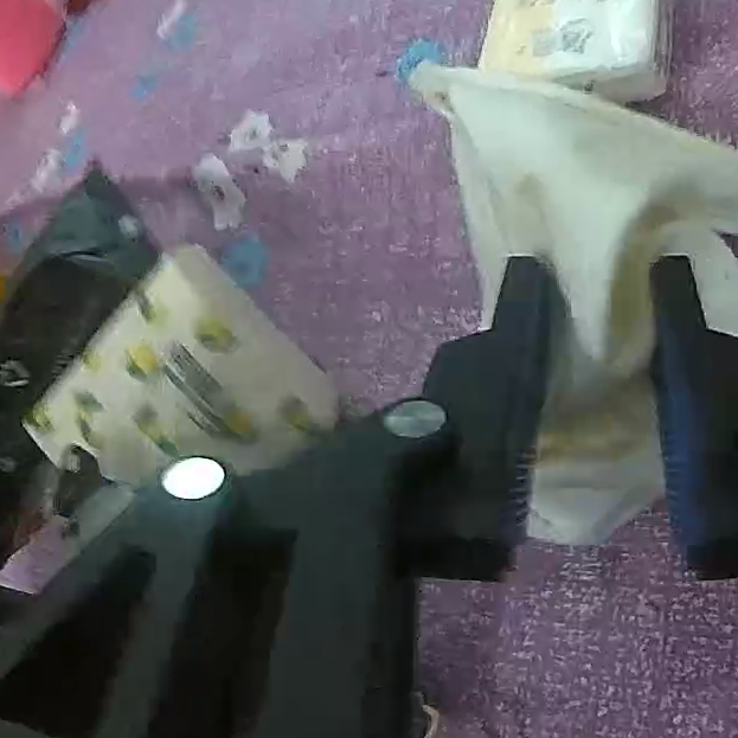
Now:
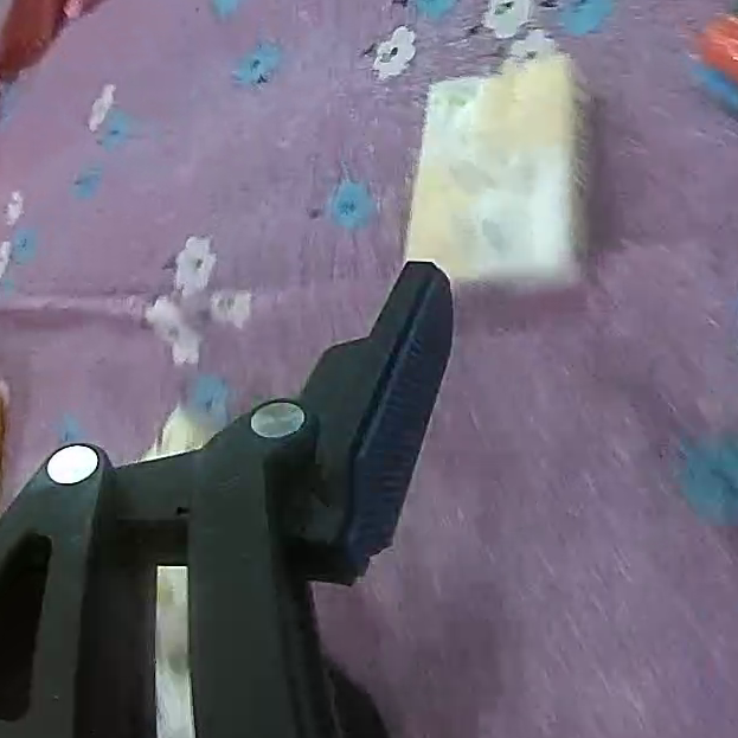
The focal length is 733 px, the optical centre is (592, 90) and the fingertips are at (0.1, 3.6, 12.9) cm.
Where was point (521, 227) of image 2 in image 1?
[600, 29]
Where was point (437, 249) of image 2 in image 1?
[510, 58]
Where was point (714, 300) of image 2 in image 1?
out of view
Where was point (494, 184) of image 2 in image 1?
out of view
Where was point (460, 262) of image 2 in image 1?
[534, 65]
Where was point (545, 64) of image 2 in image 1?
out of view
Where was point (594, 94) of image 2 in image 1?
out of view
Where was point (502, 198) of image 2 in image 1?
[581, 5]
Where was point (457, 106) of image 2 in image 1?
out of view
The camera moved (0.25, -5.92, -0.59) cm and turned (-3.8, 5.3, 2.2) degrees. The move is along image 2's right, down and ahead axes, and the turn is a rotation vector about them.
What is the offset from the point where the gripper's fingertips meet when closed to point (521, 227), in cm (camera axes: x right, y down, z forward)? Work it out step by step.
Same point in image 1: (600, 29)
Lens distortion: small
Corrected for the turn = (600, 29) rotated by (3.8, -5.3, -2.2) degrees = (529, -20)
Shift in y = -20 - 227 = -247 px
Pixels from centre = -20 - 90 = -110 px
Depth = (focal length × move down - pixels from centre × move ahead) / shift = (733 × (-5.92) - (-110) × (-0.59)) / (-247) = (-4339.36 - 64.9) / (-247) = -4404.26 / (-247) = 17.8 cm
Right of the camera = (x - centre x) × depth / focal length = (521 - 592) × 17.8 / 733 = -1.7 cm
Down from the camera = (y - centre y) × depth / focal length = (227 - 90) × 17.8 / 733 = 3.3 cm
From the fingertips = (right, down, depth) - fingertips = (-1.7, 3.3, 17.8) - (0.1, 3.6, 12.9) = (-1.8, -0.3, 4.9) cm
If I closed now, would that point be between the fingertips? no
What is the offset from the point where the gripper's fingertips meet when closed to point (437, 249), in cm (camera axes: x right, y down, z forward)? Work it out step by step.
Same point in image 1: (510, 58)
Lens distortion: small
Corrected for the turn = (510, 58) rotated by (3.8, -5.3, -2.2) degrees = (438, 13)
Shift in y = 13 - 249 = -236 px
Pixels from centre = 13 - 90 = -77 px
Depth = (focal length × move down - pixels from centre × move ahead) / shift = (733 × (-5.92) - (-77) × (-0.59)) / (-236) = (-4339.36 - 45.43) / (-236) = -4384.79 / (-236) = 18.6 cm
Right of the camera ≈ -4.1 cm
Down from the camera ≈ 4.2 cm
From the fingertips = (right, down, depth) - fingertips = (-4.1, 4.2, 18.6) - (0.1, 3.6, 12.9) = (-4.2, 0.6, 5.7) cm
If I closed now, would that point be between the fingertips? no
